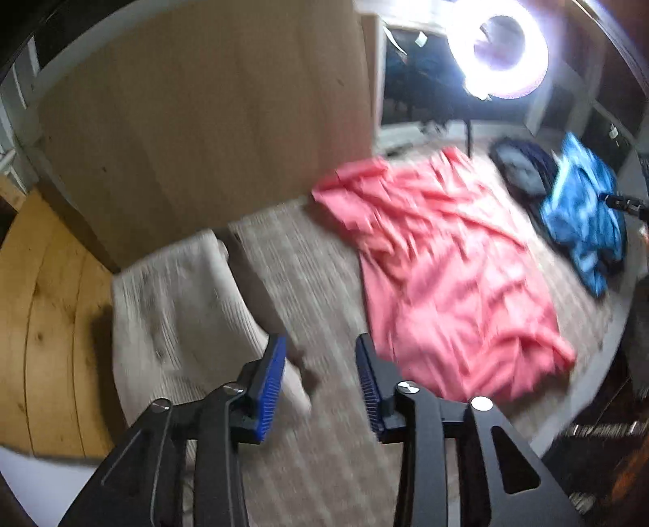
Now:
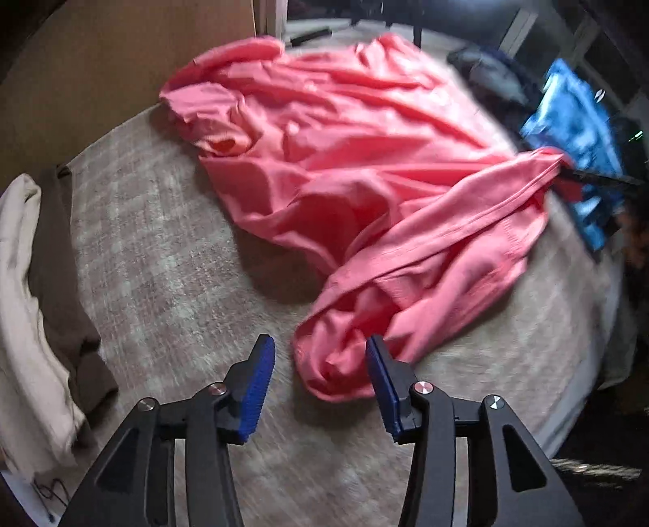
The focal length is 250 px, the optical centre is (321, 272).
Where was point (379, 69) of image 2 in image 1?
[449, 184]
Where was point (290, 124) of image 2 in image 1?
[409, 236]
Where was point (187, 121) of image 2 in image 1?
[348, 228]
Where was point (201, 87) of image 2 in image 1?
[344, 195]
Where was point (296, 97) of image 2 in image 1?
[407, 213]
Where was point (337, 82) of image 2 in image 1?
[426, 198]
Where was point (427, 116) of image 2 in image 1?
[481, 223]
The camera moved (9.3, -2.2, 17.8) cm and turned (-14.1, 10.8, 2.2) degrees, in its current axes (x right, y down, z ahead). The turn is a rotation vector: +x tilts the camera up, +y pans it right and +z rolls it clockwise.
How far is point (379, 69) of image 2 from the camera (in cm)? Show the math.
Match in image 1: (449, 184)
Lens distortion: too large to triangulate
Depth ≈ 24.9 cm
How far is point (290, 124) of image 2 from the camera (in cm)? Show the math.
Match in image 1: (409, 236)
Lens distortion: too large to triangulate
Depth ≈ 19.3 cm
